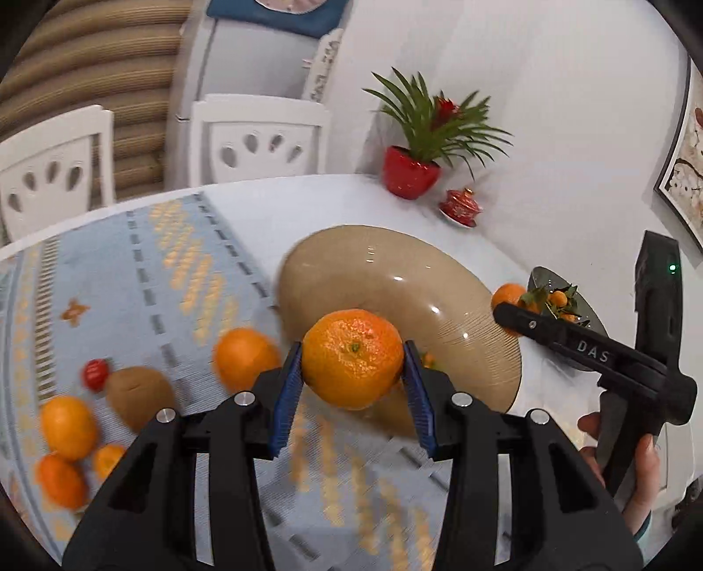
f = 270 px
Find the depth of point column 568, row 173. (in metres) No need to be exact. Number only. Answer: 0.47
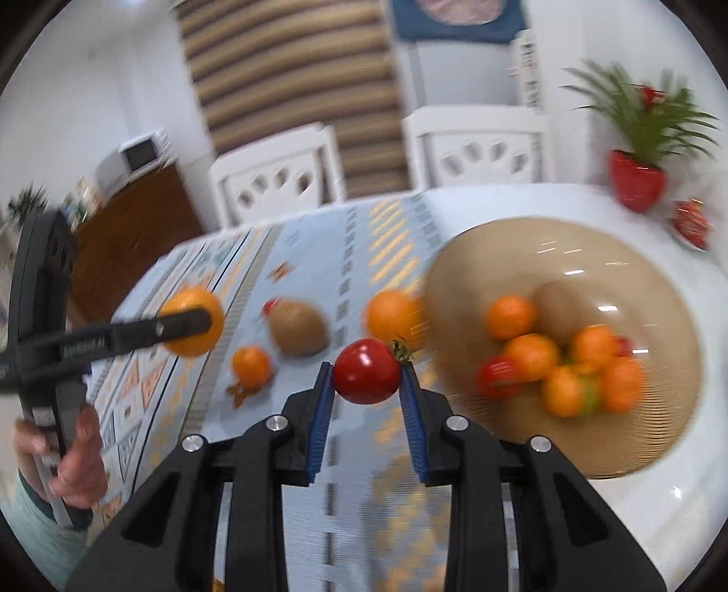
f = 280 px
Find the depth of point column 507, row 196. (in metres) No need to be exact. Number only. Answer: 0.47
